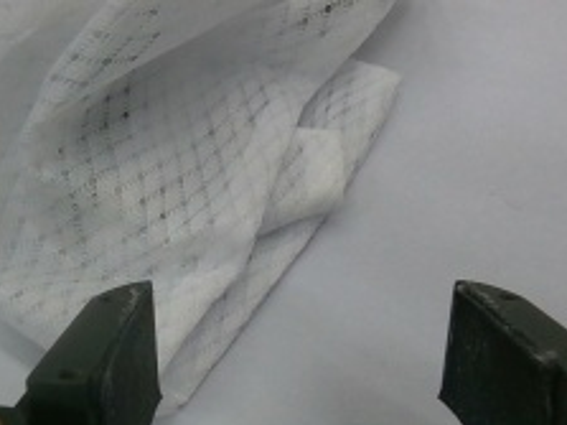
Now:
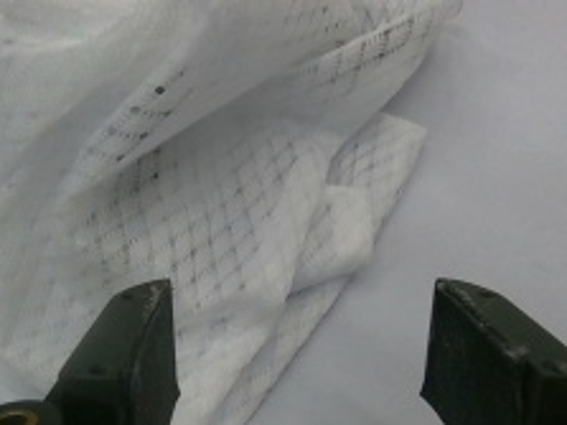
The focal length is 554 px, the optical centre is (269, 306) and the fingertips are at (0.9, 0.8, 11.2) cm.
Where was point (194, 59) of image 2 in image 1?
out of view
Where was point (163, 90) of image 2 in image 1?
[125, 11]
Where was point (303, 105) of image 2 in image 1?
[276, 49]
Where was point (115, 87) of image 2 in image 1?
[78, 13]
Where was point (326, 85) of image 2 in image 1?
[298, 25]
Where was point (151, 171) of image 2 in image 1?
[121, 110]
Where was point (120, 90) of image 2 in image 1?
[83, 15]
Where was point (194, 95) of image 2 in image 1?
[158, 18]
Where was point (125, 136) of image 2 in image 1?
[88, 60]
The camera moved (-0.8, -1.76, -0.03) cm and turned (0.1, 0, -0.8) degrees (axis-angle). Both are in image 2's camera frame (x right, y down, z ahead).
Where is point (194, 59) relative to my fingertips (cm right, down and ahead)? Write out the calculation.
Match in image 1: out of view, so can't triangulate
Estimated depth ≈ 13.3 cm
Right of the camera = (x - centre x) × depth / focal length = (194 - 269) × 13.3 / 554 = -1.8 cm
Down from the camera = (y - centre y) × depth / focal length = (59 - 306) × 13.3 / 554 = -5.9 cm
From the fingertips = (right, down, depth) - fingertips = (-1.8, -5.9, 13.3) - (0.9, 0.8, 11.2) = (-2.7, -6.7, 2.1) cm
Is that point where the fingertips would close? no
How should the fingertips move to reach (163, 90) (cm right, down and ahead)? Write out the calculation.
Match in image 1: (125, 11)
Lens distortion: small
Without the rotation = (125, 11) rotated by (-0.1, 0, 0.8) degrees = (129, 10)
Shift in y = 10 - 90 = -80 px
Pixels from centre = 10 - 306 = -296 px
Depth = (focal length × move down - pixels from centre × move ahead) / shift = (554 × (-1.76) - (-296) × (-0.03)) / (-80) = (-975.04 - 8.88) / (-80) = -983.92 / (-80) = 12.3 cm
Right of the camera = (x - centre x) × depth / focal length = (163 - 269) × 12.3 / 554 = -2.4 cm
Down from the camera = (y - centre y) × depth / focal length = (90 - 306) × 12.3 / 554 = -4.8 cm
From the fingertips = (right, down, depth) - fingertips = (-2.4, -4.8, 12.3) - (0.9, 0.8, 11.2) = (-3.3, -5.6, 1.1) cm
Is that point where the fingertips would close? no
